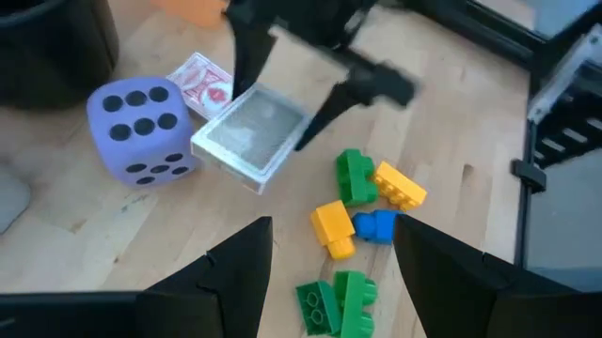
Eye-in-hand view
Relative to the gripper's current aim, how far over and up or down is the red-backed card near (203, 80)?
Left by 129 millimeters, up by 35 millimeters.
